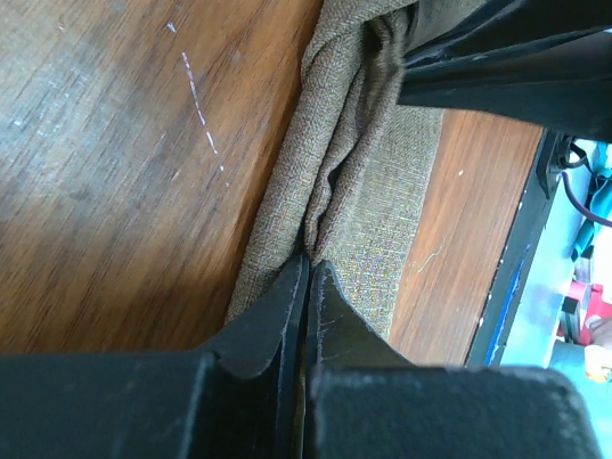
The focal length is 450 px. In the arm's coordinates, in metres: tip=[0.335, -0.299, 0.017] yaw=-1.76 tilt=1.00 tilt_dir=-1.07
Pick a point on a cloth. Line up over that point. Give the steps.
Cloth: at (349, 179)
Spot straight below the gripper: (292, 260)
Error right in the picture ≈ 0.013 m
Error up in the picture ≈ 0.028 m
Picture right, in the arm's axes = (cos(yaw), sin(yaw)) = (cos(-1.76), sin(-1.76)) = (-0.188, -0.982)
Picture up, in the arm's axes = (-sin(yaw), cos(yaw)) = (0.982, -0.188)
Move = error right · picture right + error up · picture up = 0.013 · (-0.188, -0.982) + 0.028 · (0.982, -0.188) = (0.025, -0.018) m
New position = tip + move = (0.335, -0.299) + (0.025, -0.018) = (0.360, -0.317) m
Length of the move = √(0.025² + (-0.018)²) = 0.031 m
Already lined up (within 0.02 m)? 0.031 ≥ 0.02, so no
